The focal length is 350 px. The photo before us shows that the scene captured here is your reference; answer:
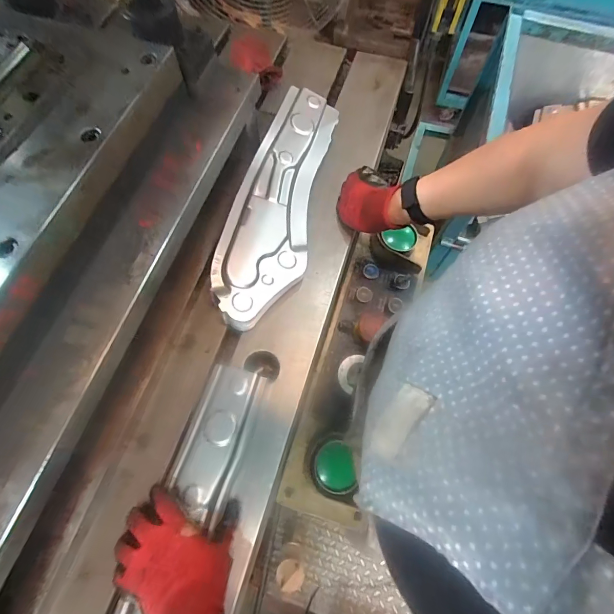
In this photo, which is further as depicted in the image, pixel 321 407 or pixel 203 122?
pixel 321 407

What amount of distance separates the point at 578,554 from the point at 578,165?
0.336 m

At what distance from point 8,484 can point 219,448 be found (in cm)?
20.9

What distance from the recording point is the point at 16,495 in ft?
1.062

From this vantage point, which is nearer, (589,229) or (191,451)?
(589,229)

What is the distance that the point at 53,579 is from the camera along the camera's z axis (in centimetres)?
40.2

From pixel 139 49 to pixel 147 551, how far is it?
0.577 metres

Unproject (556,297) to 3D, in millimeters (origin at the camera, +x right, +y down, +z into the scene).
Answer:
(126, -5, 179)

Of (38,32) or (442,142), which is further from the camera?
(442,142)

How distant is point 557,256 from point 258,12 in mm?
2824

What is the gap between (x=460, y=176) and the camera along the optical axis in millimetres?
407

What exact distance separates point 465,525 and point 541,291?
0.122 meters

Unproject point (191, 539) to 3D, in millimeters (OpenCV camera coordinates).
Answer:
(-121, 246, 374)

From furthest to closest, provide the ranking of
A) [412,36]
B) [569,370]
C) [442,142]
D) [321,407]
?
[412,36] → [442,142] → [321,407] → [569,370]

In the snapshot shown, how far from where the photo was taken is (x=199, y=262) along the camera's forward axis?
1.825ft

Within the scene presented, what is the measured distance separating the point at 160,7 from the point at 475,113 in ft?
3.324

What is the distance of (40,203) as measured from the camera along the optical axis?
0.357 metres

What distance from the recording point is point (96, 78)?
0.413m

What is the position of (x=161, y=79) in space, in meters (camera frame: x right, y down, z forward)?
(-0.180, -0.282, 0.439)

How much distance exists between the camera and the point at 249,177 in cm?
55.6

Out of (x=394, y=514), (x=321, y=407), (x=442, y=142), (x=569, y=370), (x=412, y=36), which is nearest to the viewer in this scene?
(x=569, y=370)

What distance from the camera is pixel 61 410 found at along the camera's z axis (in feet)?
1.172

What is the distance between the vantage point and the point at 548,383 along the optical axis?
0.525 feet
